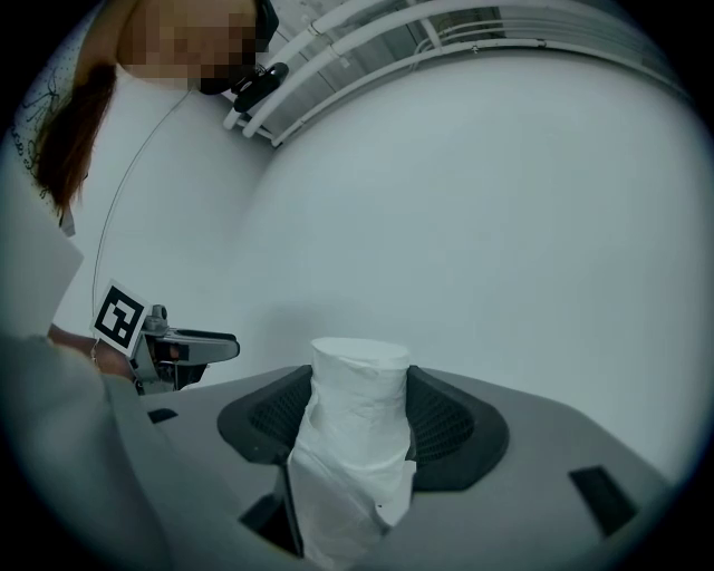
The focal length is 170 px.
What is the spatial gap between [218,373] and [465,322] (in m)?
0.948

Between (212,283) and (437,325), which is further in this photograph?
(212,283)

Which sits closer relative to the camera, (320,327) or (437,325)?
(437,325)

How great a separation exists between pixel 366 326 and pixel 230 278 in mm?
839

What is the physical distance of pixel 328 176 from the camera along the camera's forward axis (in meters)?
0.496

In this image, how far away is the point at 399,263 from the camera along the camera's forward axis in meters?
0.283

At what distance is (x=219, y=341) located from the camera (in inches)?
7.05

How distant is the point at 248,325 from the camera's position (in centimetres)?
52.1

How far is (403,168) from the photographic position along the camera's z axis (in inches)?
13.21

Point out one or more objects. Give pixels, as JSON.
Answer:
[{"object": "toilet paper roll", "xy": [356, 434]}]

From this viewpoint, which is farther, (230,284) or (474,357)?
(230,284)

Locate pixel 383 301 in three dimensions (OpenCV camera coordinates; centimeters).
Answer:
(4.3, 2.9, 28.1)

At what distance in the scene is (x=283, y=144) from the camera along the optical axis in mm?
1076

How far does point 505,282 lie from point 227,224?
132.7cm

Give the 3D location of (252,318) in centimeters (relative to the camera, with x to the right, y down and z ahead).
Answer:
(-35.7, 11.5, 51.3)

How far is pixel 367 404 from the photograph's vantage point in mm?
84

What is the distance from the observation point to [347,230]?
37.4 cm

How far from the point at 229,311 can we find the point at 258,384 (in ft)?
2.616
